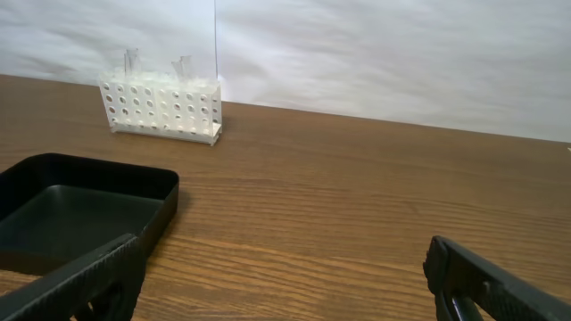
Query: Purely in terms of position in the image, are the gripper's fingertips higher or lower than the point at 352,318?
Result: higher
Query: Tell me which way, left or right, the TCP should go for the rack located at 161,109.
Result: left
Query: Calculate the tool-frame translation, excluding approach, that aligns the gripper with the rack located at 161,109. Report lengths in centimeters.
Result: left by 21 centimetres, down by 7 centimetres
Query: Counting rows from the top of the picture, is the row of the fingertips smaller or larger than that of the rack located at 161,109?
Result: larger
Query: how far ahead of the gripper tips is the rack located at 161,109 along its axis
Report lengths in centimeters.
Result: 38 centimetres
